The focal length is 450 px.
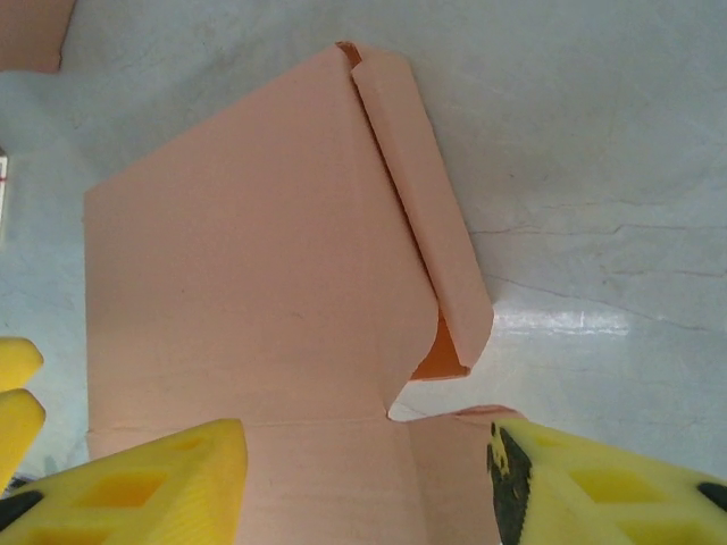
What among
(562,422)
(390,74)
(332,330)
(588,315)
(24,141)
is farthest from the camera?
(24,141)

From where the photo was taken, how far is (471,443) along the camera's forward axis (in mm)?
102

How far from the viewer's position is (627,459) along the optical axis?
0.233 ft

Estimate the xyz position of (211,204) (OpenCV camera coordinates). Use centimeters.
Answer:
(-4.8, -2.3, 14.6)

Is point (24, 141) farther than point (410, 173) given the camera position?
Yes

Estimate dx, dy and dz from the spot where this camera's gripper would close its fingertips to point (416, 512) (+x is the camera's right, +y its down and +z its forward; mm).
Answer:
(12, 21, 12)

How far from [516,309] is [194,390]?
0.123m

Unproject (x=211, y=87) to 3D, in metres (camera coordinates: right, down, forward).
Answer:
(-0.064, -0.081, 0.193)

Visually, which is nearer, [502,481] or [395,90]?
[502,481]

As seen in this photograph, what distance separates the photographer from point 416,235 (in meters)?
0.132

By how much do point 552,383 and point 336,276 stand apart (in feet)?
0.387

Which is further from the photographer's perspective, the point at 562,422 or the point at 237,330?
the point at 562,422

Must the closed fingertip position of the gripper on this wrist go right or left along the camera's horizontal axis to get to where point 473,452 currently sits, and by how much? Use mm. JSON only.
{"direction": "right", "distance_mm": 25}

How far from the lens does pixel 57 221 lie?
28.1 centimetres

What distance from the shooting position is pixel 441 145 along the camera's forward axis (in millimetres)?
163

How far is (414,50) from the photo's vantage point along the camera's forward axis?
15.4 cm

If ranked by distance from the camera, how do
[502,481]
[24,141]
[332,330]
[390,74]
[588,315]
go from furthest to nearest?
[24,141]
[588,315]
[390,74]
[332,330]
[502,481]

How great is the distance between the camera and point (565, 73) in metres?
0.138

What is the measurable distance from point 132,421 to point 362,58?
149mm

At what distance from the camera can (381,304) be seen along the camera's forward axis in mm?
113

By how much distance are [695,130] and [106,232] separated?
21.3 centimetres

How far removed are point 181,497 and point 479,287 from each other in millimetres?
129

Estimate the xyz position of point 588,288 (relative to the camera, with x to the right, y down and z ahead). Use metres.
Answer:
(0.085, 0.005, 0.163)

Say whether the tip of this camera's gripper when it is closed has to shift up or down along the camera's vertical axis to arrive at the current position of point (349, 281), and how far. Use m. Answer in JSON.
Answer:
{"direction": "up", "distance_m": 0.033}

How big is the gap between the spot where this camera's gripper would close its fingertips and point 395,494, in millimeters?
24

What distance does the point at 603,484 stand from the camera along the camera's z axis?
7.1 centimetres

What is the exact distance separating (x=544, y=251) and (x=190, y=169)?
13.0 centimetres
